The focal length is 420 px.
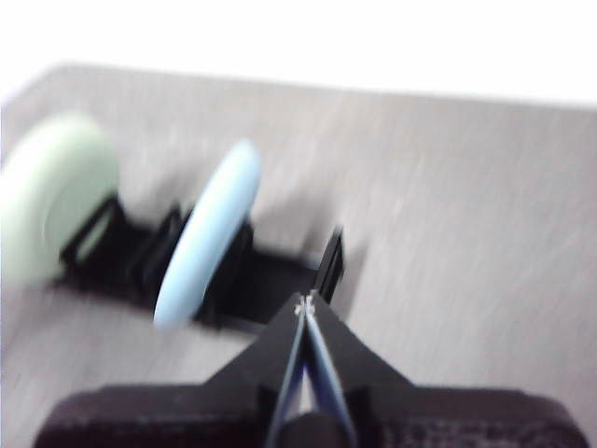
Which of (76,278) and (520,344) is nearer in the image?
(520,344)

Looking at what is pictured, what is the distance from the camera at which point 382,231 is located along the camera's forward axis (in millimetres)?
547

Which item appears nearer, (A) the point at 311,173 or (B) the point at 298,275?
(B) the point at 298,275

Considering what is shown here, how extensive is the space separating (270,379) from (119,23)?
97.2cm

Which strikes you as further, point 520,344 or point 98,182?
point 98,182

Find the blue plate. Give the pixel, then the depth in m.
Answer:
[208,233], 0.350 m

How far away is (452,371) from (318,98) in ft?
1.69

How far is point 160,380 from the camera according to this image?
1.476 ft

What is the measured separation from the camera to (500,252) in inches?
19.80

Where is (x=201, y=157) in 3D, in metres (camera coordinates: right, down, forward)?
(-0.171, -0.108, 0.692)

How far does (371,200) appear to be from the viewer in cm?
58.6

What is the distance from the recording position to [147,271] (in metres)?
0.45

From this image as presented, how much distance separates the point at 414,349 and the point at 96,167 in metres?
0.41

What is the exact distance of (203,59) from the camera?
0.86 metres

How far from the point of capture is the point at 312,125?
70.9 cm

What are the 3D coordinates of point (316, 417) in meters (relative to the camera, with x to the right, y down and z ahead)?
(0.002, 0.038, 0.081)

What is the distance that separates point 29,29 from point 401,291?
1019 millimetres

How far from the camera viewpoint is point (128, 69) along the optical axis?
35.54 inches
